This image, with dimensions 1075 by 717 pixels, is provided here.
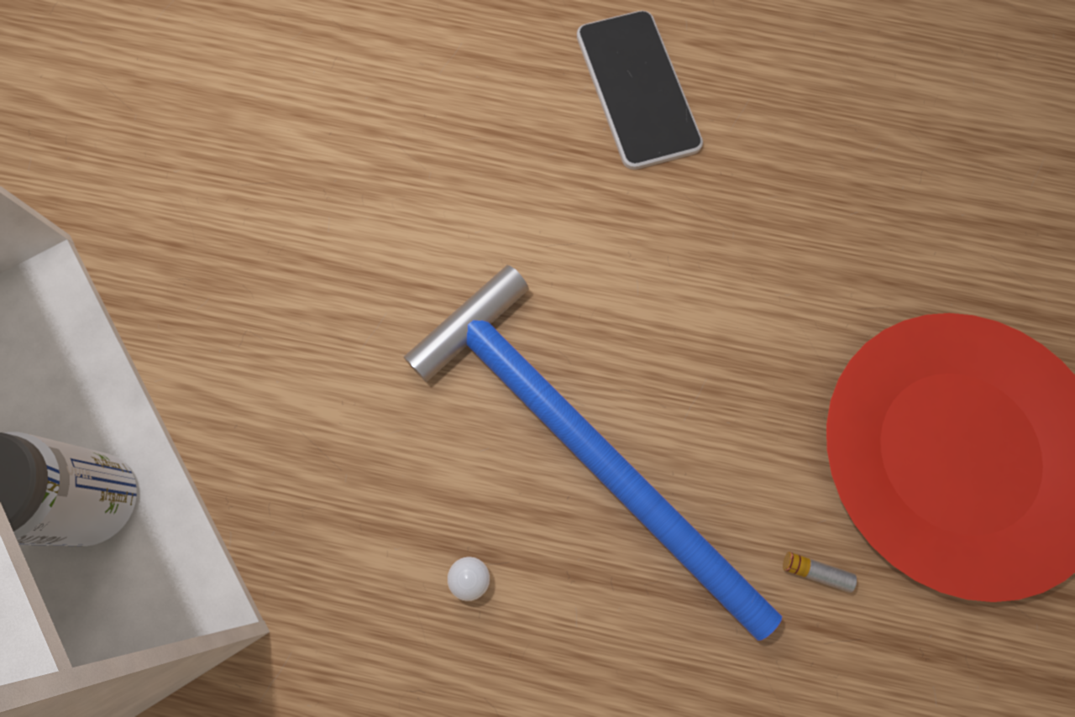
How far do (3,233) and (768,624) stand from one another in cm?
63.1

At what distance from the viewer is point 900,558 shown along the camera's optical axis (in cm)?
53.5

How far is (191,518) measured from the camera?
53.8cm

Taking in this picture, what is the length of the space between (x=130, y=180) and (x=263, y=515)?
0.309 meters

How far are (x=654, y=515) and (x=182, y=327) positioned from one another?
0.398 metres

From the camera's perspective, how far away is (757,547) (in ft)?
1.802

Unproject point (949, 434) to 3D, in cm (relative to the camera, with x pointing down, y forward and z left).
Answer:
(5.9, 57.0, -32.1)

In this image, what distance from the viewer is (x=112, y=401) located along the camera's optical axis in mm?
560

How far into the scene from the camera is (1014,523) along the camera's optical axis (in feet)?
1.816

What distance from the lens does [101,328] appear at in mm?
575

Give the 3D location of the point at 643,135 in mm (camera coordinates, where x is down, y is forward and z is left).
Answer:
(-192, 630, -91)

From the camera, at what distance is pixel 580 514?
553mm

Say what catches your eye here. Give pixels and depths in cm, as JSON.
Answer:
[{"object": "phone", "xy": [638, 90], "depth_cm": 64.1}, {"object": "battery", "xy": [820, 572], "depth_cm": 53.2}]

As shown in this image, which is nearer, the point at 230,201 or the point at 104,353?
the point at 104,353

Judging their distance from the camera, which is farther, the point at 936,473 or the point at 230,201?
the point at 230,201

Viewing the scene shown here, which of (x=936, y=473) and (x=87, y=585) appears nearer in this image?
(x=87, y=585)

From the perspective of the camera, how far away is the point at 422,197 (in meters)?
0.620

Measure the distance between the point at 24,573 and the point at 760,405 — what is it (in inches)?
18.86
